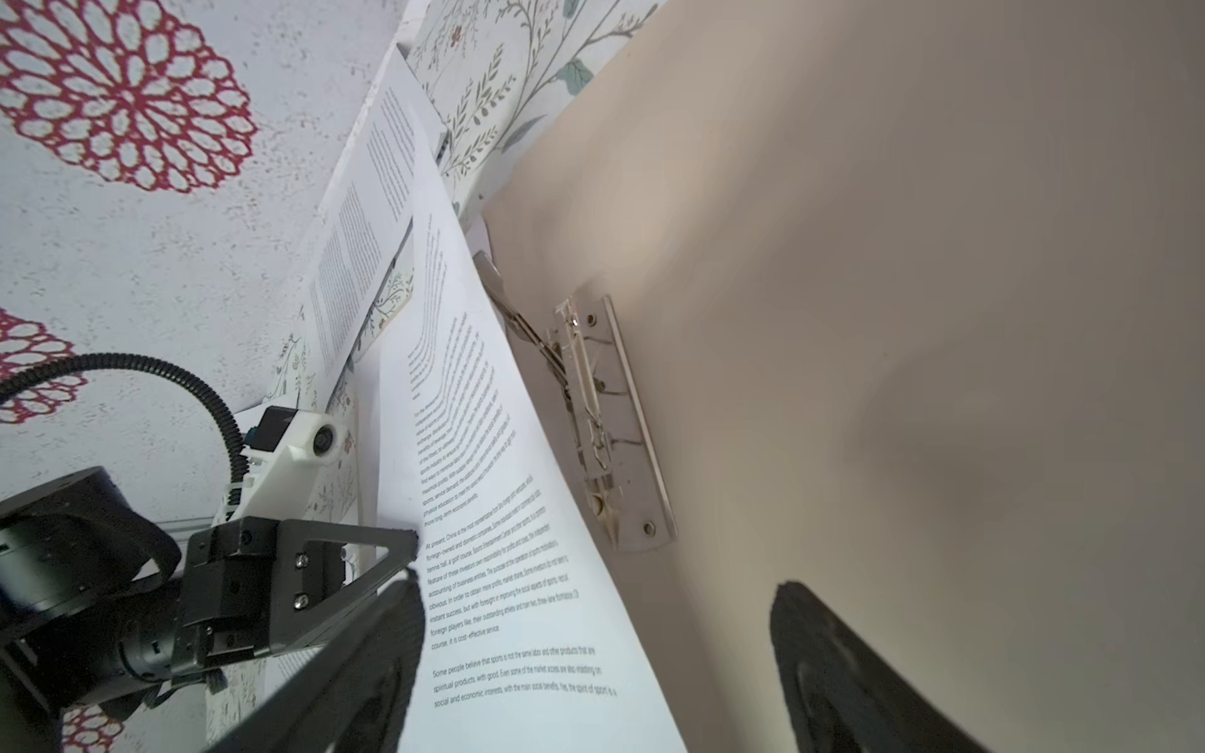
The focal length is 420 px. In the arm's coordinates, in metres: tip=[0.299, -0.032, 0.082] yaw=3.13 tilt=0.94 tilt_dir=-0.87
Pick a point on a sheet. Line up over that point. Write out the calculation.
Sheet: at (533, 670)
Going straight down, the gripper lands at: (724, 554)
Gap right in the picture ≈ -0.091 m
Gap up in the picture ≈ -0.056 m
Picture right, in the arm's axes = (cos(yaw), sin(yaw)) = (cos(3.13), sin(3.13)) = (-1.000, 0.012)
Picture up, in the arm's axes = (-sin(yaw), cos(yaw)) = (-0.012, -1.000)
Move = gap right · picture right + gap up · picture up = -0.091 · (-1.000, 0.012) + (-0.056) · (-0.012, -1.000) = (0.092, 0.055) m
Goal = tip + move = (0.299, -0.032) + (0.092, 0.055) = (0.391, 0.023) m
Distance to move = √(0.092² + 0.055²) = 0.107 m
Already lined up (within 0.02 m)? 0.107 ≥ 0.02, so no
